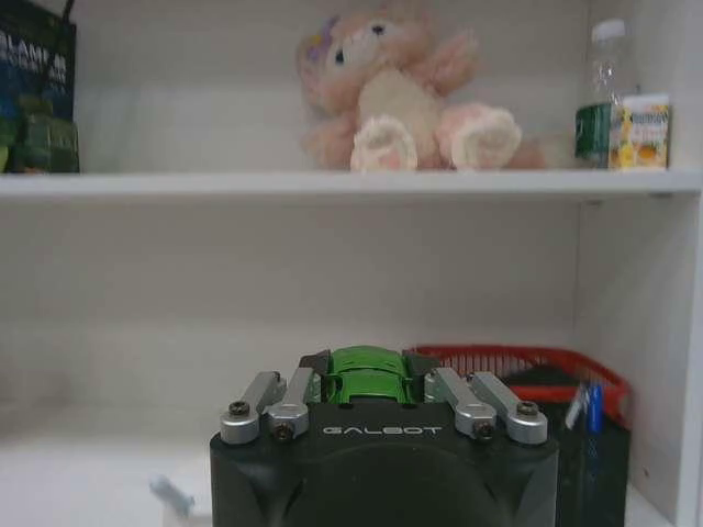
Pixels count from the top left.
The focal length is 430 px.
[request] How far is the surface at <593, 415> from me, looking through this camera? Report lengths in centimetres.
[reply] I'd estimate 42.8 cm.
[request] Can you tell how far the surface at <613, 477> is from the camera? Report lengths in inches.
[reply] Estimated at 15.4 in.
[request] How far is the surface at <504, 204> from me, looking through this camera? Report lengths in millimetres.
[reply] Somewhere near 626 mm.
